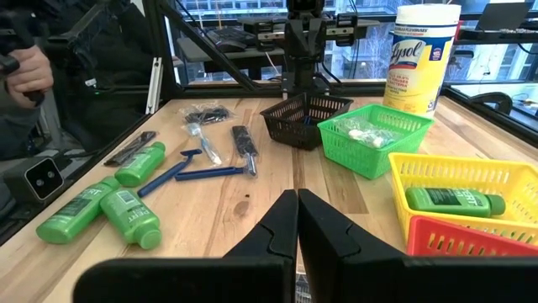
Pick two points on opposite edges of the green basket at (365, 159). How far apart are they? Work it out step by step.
True size ~ 17.1 cm
Opposite edges: (328, 157), (431, 119)
Size in the image = sqrt((431 - 328)**2 + (157 - 119)**2) = 110 px
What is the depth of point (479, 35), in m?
2.406
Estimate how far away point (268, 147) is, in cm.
47.4
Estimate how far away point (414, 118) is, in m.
0.441
